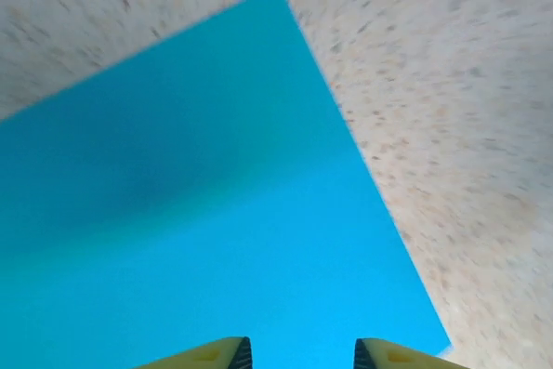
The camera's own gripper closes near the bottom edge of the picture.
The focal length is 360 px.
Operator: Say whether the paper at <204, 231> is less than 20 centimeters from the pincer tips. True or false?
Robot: true
